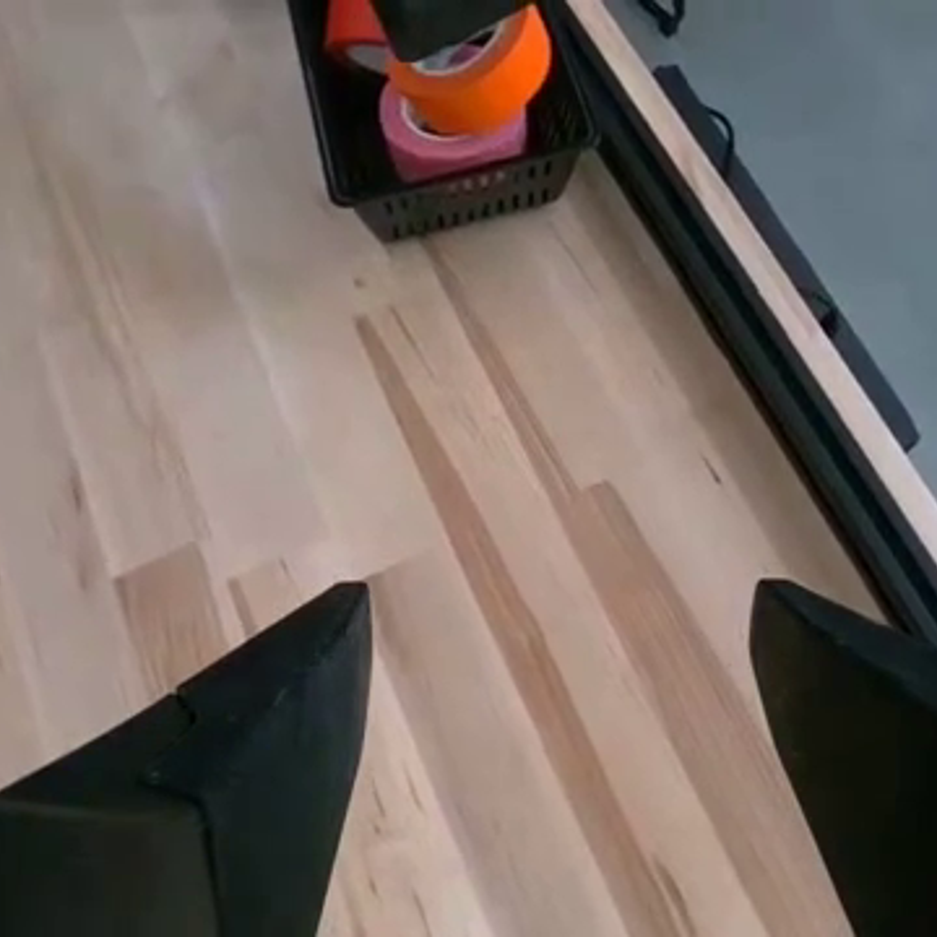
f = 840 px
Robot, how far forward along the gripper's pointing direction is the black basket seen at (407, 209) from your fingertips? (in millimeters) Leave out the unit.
282
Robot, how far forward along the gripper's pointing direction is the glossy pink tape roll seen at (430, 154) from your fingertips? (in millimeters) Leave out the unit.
273
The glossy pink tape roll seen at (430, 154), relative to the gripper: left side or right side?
left
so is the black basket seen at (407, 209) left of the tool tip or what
yes
